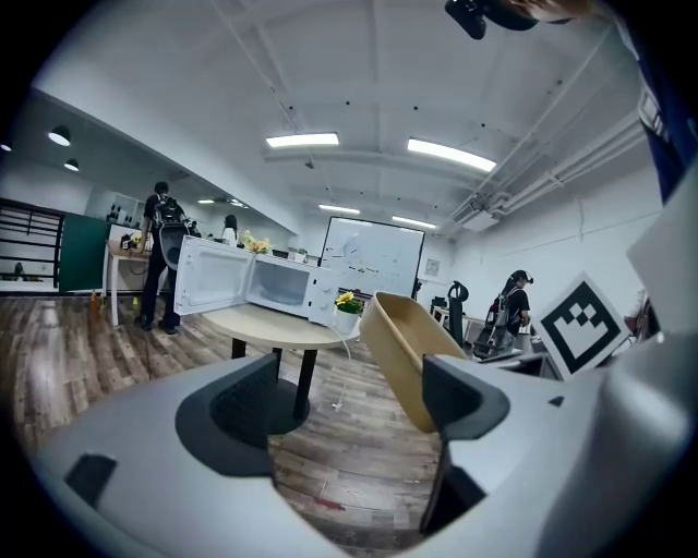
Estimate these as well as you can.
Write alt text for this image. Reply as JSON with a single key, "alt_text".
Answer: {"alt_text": "Fisheye view from a gripper beside a tan open container, with an open white microwave on a round table, a whiteboard and people in the background."}
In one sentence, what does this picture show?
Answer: A fisheye view past a gripper's jaws shows a tan, open-topped container near a round table with an open white microwave on it, in a room where people are working.
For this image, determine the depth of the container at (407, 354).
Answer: Around 13 cm.
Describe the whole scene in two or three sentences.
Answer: The photo looks out from a gripper into a white-walled room with a wood-look floor and long ceiling lights. A round table holds a white microwave with its door open and a small pot of yellow flowers, and a tan container is by the gripper's jaws. Several people stand further back, some wearing backpack-like gear, with a large whiteboard behind the table.
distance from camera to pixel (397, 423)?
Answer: Around 97 cm.
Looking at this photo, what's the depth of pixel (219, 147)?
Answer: Around 209 cm.
